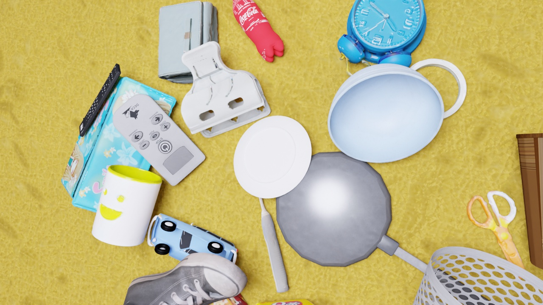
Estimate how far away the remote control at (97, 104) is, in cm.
65.5
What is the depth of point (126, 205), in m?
0.566
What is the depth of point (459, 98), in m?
0.572
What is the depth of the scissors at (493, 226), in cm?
54.4
